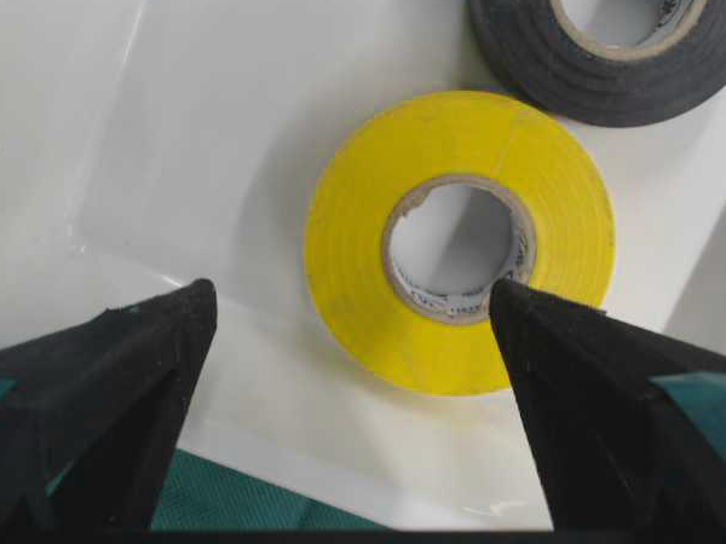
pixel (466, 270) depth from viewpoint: 8.1 inches
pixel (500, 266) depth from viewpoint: 8.1 inches
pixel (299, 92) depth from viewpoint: 7.7 inches
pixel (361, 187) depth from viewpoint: 7.1 inches
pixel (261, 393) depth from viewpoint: 7.2 inches
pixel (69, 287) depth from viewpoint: 7.4 inches
